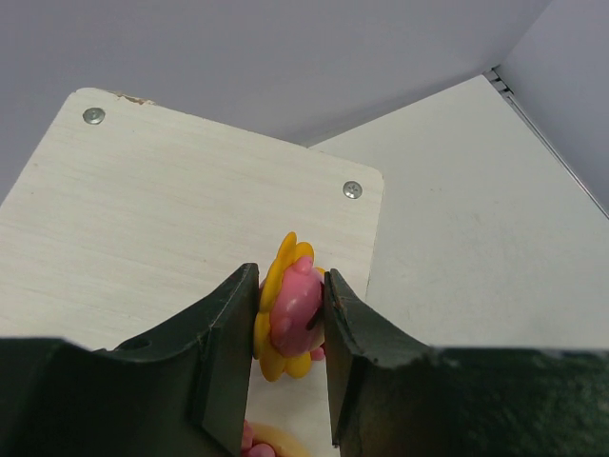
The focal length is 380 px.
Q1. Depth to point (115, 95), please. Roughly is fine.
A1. 23 cm

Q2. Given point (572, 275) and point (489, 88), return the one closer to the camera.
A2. point (572, 275)

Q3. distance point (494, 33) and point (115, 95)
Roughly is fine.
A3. 70 cm

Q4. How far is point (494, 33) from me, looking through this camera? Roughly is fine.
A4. 67 cm

